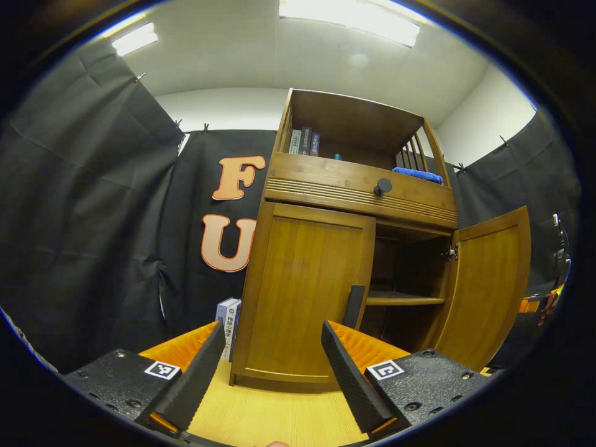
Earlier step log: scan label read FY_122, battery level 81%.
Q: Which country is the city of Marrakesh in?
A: Morocco
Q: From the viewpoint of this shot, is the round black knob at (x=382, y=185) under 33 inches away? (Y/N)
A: Y
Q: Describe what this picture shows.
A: A fisheye view past a gripper's two fingers shows a wooden cabinet with its right door open, standing in a space lined with black curtains.
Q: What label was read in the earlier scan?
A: FY_122
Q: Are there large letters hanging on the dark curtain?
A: Yes, two large letters are hanging on the dark curtain.
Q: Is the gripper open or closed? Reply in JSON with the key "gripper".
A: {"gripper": "open"}
